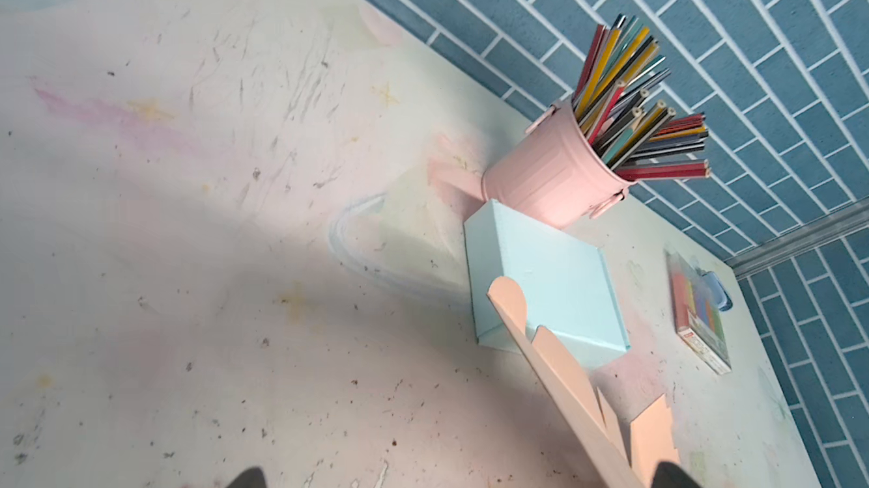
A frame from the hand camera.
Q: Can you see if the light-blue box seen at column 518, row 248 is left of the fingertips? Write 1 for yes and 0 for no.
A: 0
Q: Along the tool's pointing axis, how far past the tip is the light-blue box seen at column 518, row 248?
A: roughly 25.8 centimeters
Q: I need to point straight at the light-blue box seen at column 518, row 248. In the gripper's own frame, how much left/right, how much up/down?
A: right 5.6 centimeters and down 8.8 centimeters
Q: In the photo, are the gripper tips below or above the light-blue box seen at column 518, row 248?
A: below
